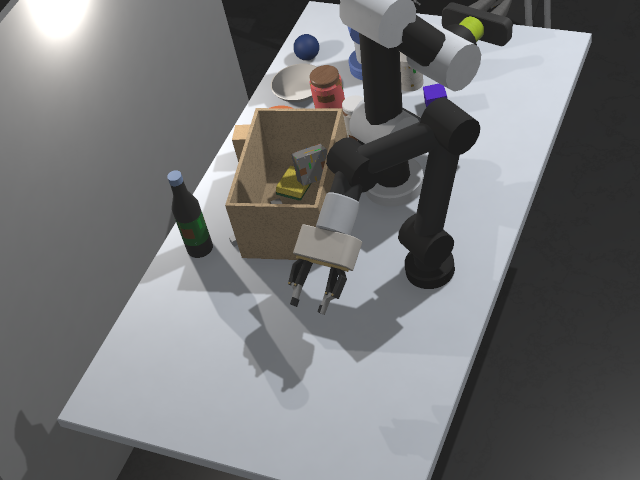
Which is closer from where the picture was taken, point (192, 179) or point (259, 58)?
point (192, 179)

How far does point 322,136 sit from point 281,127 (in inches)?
3.76

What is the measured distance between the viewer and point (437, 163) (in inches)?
89.61

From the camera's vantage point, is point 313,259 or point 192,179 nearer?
point 313,259

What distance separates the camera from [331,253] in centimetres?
229.5

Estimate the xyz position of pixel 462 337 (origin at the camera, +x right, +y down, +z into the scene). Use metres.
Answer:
(0.285, 0.195, 2.367)

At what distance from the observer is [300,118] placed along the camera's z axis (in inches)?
104.66

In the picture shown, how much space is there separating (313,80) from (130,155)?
1.842 ft

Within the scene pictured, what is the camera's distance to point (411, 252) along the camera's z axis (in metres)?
2.421

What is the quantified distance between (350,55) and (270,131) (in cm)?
37.7

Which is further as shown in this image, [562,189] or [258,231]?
[562,189]

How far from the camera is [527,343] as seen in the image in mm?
3342

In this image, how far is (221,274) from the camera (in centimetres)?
258.2

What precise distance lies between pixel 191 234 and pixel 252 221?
15.3 centimetres

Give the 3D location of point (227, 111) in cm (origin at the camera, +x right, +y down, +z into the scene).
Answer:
(-27.3, -37.9, 348.6)

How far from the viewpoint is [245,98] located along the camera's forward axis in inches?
141.01

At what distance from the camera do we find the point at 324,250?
230.5 centimetres
